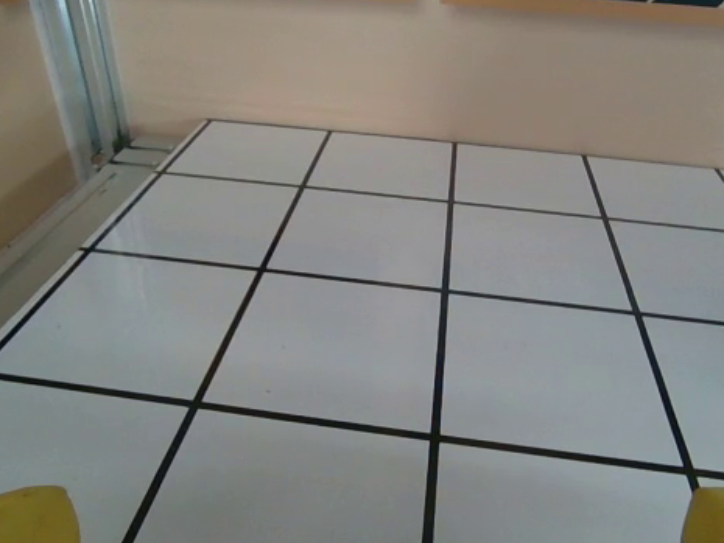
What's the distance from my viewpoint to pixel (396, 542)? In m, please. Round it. 0.21 m
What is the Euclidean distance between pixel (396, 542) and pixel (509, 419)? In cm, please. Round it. 8 cm
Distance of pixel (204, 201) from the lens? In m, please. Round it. 0.40 m
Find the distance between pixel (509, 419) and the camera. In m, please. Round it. 0.25 m
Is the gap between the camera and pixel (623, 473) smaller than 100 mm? no
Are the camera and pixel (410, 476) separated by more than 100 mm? yes
